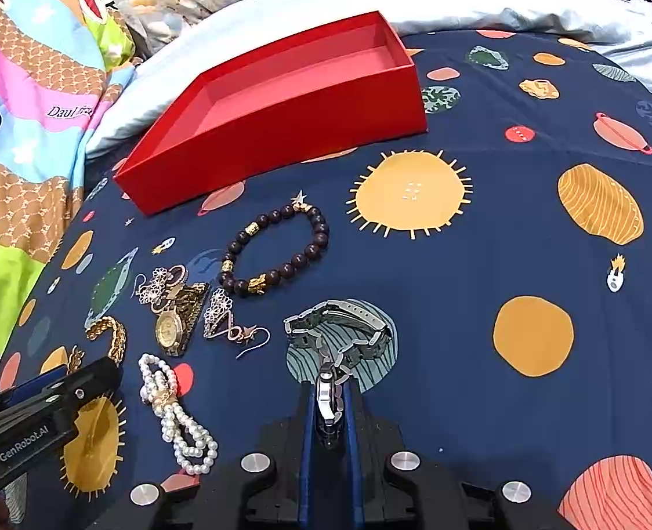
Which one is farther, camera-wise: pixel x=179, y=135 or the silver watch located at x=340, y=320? pixel x=179, y=135
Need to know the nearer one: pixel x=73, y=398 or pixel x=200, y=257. pixel x=73, y=398
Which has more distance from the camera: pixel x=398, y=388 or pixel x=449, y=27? pixel x=449, y=27
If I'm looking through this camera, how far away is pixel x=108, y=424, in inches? 6.4in
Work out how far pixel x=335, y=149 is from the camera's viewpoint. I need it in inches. 9.3in
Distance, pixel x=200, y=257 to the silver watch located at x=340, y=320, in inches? 4.6in
